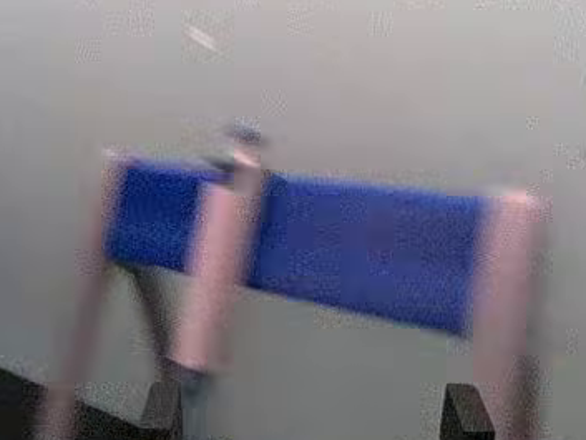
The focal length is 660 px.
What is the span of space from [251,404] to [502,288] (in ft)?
1.015

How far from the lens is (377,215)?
0.346 meters

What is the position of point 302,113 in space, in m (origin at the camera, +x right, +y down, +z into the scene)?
(0.007, -0.080, 0.491)

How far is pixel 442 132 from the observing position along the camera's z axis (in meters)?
0.437

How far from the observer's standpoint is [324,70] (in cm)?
47.6

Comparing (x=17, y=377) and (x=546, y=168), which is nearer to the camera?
(x=546, y=168)

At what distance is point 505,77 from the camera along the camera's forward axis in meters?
0.410

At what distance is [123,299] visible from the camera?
2.042 ft

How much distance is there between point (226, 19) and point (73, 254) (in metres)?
0.292

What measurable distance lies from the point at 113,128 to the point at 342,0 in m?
0.255

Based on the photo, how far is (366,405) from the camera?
49.5 cm

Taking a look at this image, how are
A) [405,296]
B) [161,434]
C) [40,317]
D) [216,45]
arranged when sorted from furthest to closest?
1. [40,317]
2. [216,45]
3. [405,296]
4. [161,434]

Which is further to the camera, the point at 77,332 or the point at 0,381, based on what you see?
the point at 0,381

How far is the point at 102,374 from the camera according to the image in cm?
65.1

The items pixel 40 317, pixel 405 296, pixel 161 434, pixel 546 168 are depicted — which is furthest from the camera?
pixel 40 317

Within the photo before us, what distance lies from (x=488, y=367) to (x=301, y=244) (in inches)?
4.72

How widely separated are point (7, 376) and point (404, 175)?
518 millimetres

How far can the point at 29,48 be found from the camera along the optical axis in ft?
2.123

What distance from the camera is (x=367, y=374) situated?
0.492 meters

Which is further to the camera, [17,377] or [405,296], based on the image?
[17,377]

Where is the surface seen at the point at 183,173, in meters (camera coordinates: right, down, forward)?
(-0.070, -0.030, 0.420)

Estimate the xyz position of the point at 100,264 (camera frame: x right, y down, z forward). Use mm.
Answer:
(-132, 30, 447)

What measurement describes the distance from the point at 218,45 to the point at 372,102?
5.69 inches
